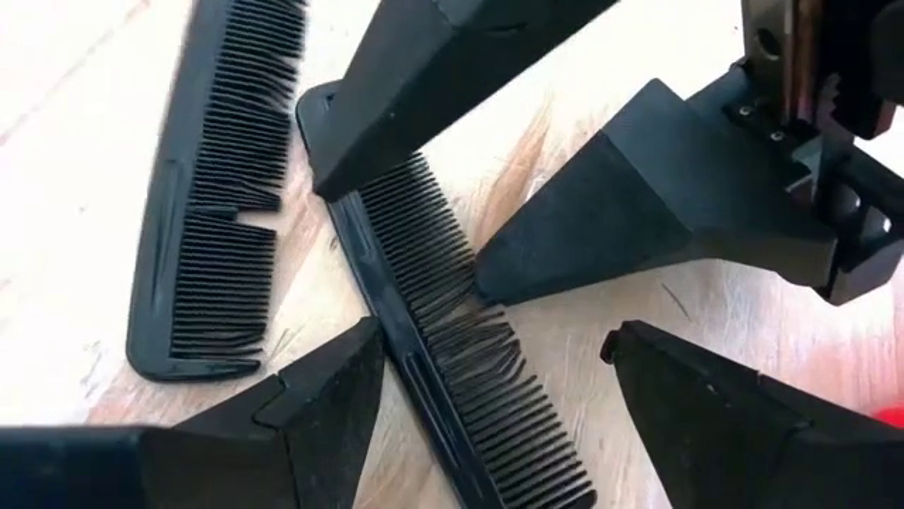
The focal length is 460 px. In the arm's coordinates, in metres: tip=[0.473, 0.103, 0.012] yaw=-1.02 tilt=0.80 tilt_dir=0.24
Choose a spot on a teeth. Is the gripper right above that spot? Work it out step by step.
Teeth: pixel (466, 318)
Going straight down, the gripper lands at: (483, 342)
Error right in the picture: about -0.005 m
Error up in the picture: about 0.005 m
Picture right, in the arm's axes = (cos(yaw), sin(yaw)) = (cos(-1.02), sin(-1.02)) = (0.523, -0.852)
Picture up, in the arm's axes = (-sin(yaw), cos(yaw)) = (0.852, 0.523)
Move = error right * picture right + error up * picture up = -0.005 * (0.523, -0.852) + 0.005 * (0.852, 0.523) = (0.002, 0.007) m
Goal = tip + move = (0.473, 0.103) + (0.002, 0.007) = (0.475, 0.110) m
Distance to move = sqrt(0.002^2 + 0.007^2) = 0.007 m
Lined up (within 0.02 m)? 0.007 < 0.02, so yes
